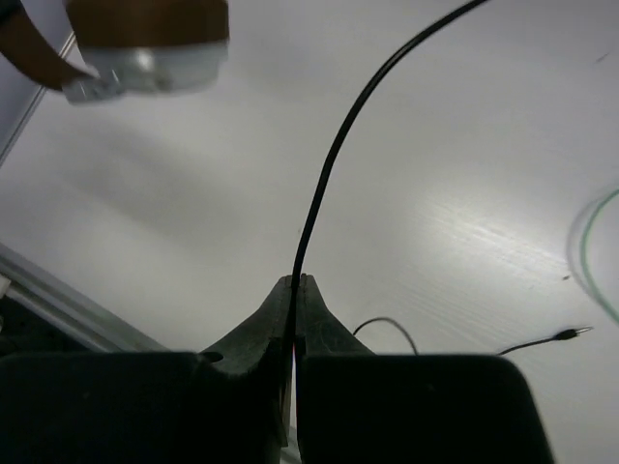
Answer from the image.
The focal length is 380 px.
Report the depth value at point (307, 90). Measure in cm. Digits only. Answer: 46.3
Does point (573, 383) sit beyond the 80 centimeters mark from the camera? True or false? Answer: false
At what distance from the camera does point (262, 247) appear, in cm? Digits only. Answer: 43.8
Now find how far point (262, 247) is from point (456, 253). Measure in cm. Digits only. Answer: 21.1
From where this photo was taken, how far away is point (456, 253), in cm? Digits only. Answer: 40.0
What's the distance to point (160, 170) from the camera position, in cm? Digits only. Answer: 47.8
